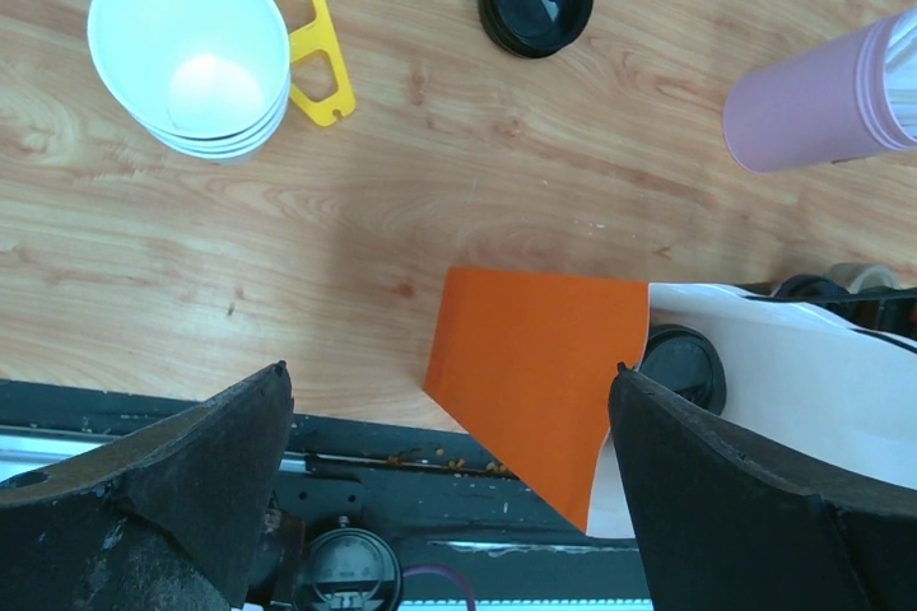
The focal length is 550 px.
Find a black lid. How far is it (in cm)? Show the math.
Location: (534, 26)
Opposite edges: (484, 29), (582, 29)
Size in the image = 582 - 484 = 98 px
Actual size: about 8.3 cm
Depth = focal length * actual size / size in the image = 550 * 8.3 / 98 = 46.6 cm
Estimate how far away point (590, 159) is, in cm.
51.3
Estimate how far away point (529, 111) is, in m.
0.491
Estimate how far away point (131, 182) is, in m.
0.398
